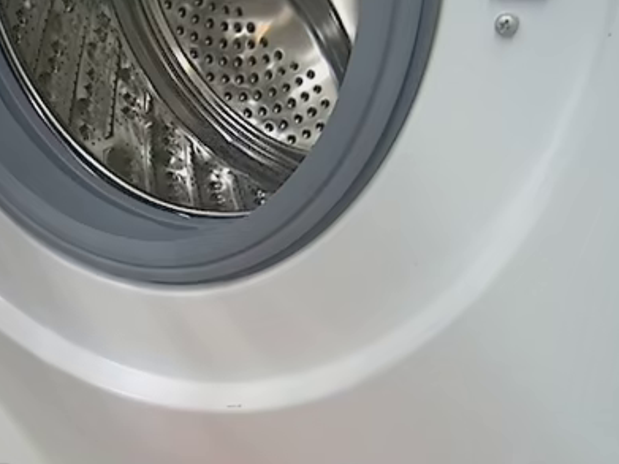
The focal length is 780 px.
I'm wondering how far the surface at <274, 365> is from the surface at <554, 276>.
17.2 cm.
I'm wondering how far the surface at <206, 230> is from the surface at <516, 76>.
18.5 cm.
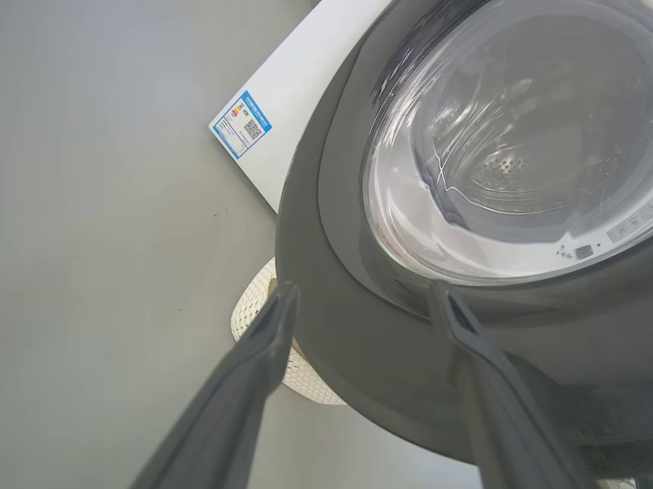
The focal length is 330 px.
I'm wondering how far the surface at <159, 382> is from the surface at <43, 365>.
13.0 cm.
I'm wondering how far the surface at <15, 378> is from the surface at <91, 443>.
10.8 cm.
